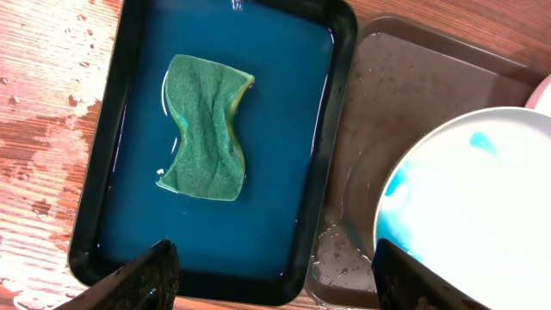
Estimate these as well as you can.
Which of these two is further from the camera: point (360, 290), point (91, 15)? point (360, 290)
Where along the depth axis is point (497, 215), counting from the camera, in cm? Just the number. 24.5
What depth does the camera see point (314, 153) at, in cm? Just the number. 27.4
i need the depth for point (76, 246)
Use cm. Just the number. 20.9
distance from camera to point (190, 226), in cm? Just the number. 25.7
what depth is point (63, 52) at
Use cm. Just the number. 23.3
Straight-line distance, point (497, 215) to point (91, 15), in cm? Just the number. 39.4
